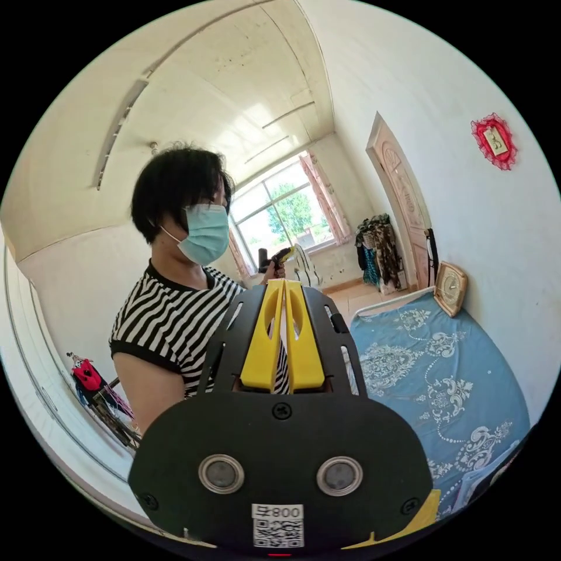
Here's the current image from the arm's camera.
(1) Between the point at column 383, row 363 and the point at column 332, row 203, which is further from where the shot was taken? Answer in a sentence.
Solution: From the camera's viewpoint, the farther of the point at column 332, row 203 and the point at column 383, row 363 is the point at column 332, row 203.
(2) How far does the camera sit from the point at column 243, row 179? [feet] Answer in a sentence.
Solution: The point at column 243, row 179 is at a depth of 11.0 feet.
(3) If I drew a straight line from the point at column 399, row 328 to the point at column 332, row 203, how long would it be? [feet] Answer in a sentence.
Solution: The point at column 399, row 328 and the point at column 332, row 203 sit about 9.1 feet from each other.
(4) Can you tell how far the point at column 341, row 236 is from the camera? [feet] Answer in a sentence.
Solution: The point at column 341, row 236 is at a depth of 10.3 feet.
